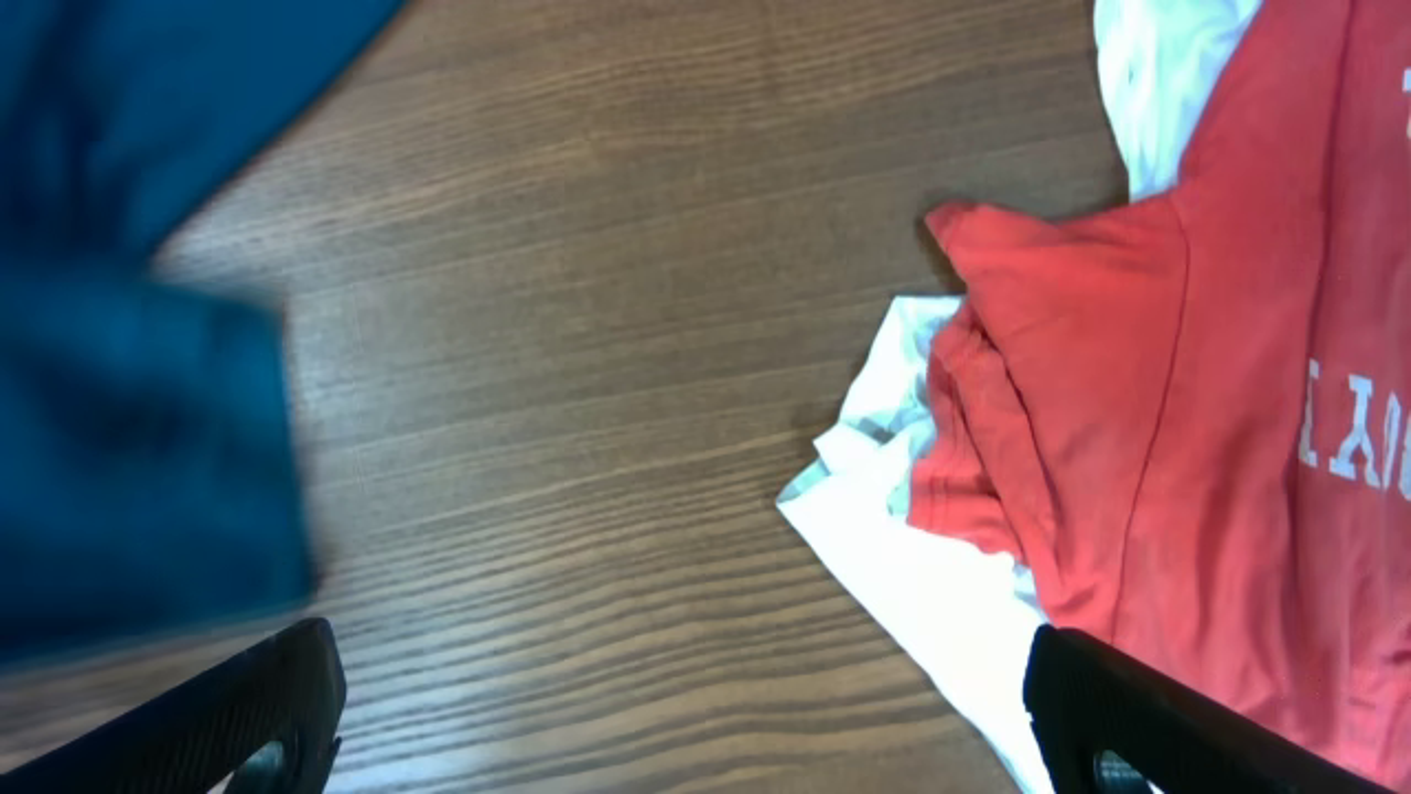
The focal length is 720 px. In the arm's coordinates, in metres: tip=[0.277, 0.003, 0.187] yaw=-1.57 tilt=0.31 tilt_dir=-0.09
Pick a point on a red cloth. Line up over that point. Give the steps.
Red cloth: pixel (1213, 543)
Going straight down, the gripper lands at: (686, 421)
Error right in the picture ≈ 0.215 m
Error up in the picture ≈ -0.048 m
Picture right, in the arm's axes = (cos(yaw), sin(yaw)) = (cos(-1.57), sin(-1.57)) = (0.001, -1.000)
Picture up, in the arm's axes = (-sin(yaw), cos(yaw)) = (1.000, 0.001)
Move = error right × picture right + error up × picture up = 0.215 × (0.001, -1.000) + (-0.048) × (1.000, 0.001) = (-0.048, -0.215) m
Target = tip + move = (0.277, 0.003) + (-0.048, -0.215) = (0.229, -0.212) m
Length of the move = √((-0.048)² + (-0.215)²) = 0.220 m
Lined up before moving (within 0.02 m)? 0.220 ≥ 0.02, so no
